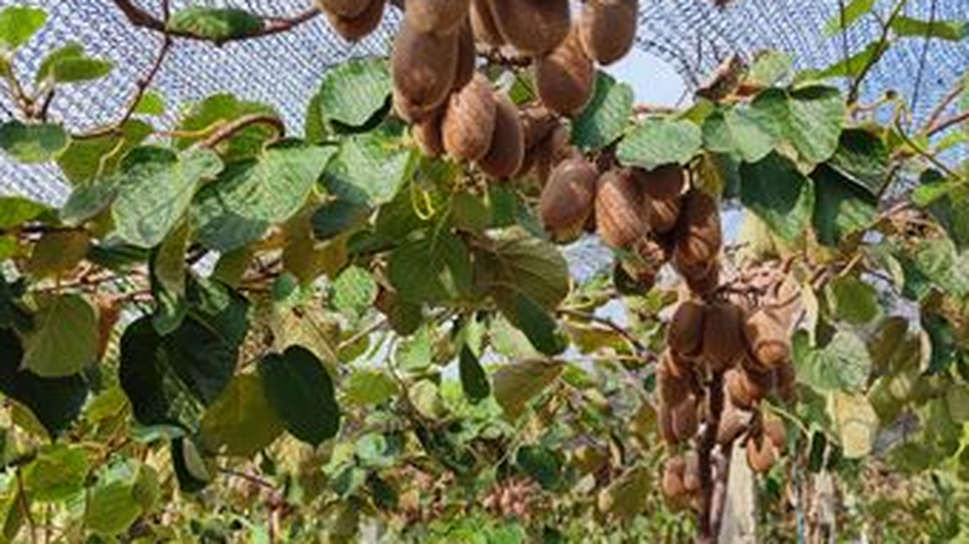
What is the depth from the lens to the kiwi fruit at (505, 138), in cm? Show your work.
Opposite edges: (511, 100), (492, 179)
True span across the line of sight ≈ 4.2 cm
Span in the image = √((511 − 492)² + (179 − 100)²) = 81 px
Focal length ≈ 1190 px
Distance = focal length × true span ÷ span in the image = 1190 × 4.2 ÷ 81 = 61.7 cm
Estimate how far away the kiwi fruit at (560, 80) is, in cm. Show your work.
Opposite edges: (538, 101), (592, 59)
True span across the line of sight ≈ 3.2 cm
Span in the image = √((592 − 538)² + (101 − 59)²) = 68 px
Distance = focal length × true span ÷ span in the image = 1190 × 3.2 ÷ 68 = 56.0 cm
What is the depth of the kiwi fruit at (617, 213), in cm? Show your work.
Opposite edges: (621, 168), (621, 249)
True span across the line of sight ≈ 5.2 cm
Span in the image = 249 − 168 = 81 px
Distance = focal length × true span ÷ span in the image = 1190 × 5.2 ÷ 81 = 76.4 cm
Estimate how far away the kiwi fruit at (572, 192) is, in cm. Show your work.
Opposite edges: (574, 155), (560, 239)
True span across the line of sight ≈ 5.4 cm
Span in the image = √((574 − 560)² + (239 − 155)²) = 85 px
Distance = focal length × true span ÷ span in the image = 1190 × 5.4 ÷ 85 = 75.6 cm
